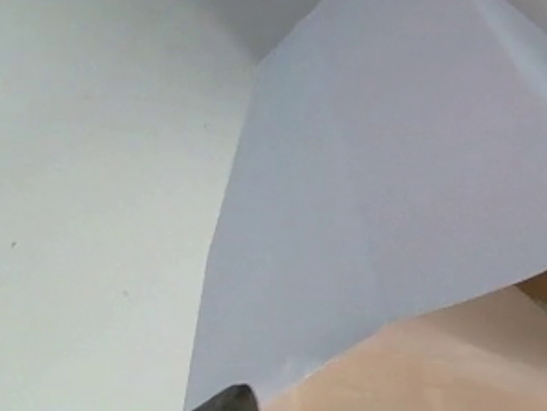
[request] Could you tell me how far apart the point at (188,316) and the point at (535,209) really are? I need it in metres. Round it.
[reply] Straight line: 0.27 m.
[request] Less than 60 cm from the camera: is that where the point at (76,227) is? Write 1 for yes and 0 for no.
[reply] 1
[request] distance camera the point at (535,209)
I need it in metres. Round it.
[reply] Depth: 0.18 m.
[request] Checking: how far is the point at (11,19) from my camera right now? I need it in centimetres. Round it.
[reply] About 41 cm from the camera.
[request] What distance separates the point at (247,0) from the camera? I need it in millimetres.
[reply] 430 mm, roughly.
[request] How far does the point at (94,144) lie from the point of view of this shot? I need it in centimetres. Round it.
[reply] 42 cm from the camera.
